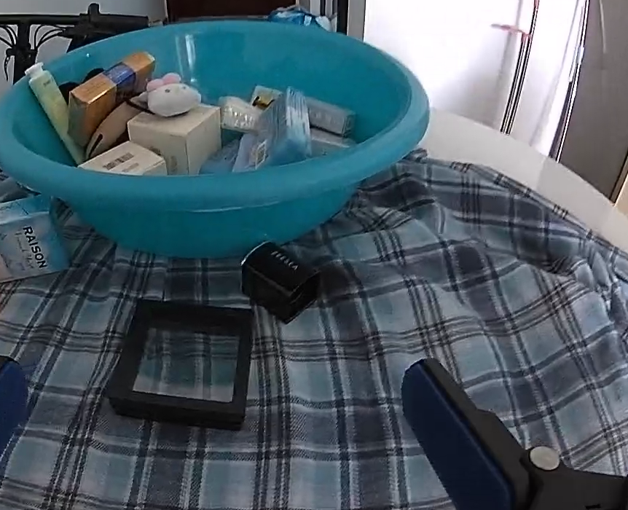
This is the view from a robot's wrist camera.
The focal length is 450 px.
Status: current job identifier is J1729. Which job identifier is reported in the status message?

J1729

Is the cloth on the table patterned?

Yes, the cloth has a plaid pattern.

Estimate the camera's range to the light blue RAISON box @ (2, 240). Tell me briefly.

Approximately 24.2 cm.

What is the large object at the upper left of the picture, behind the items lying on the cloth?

A teal plastic basin.

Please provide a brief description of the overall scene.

A large teal basin filled with assorted small boxes and other items rests on a table covered with a plaid cloth. Several items, including a black frame and a small black box, lie on the cloth outside the basin. Parts of a gripper are visible at the lower edges of the picture.

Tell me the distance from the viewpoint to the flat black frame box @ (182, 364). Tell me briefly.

Somewhere near 24.0 cm.

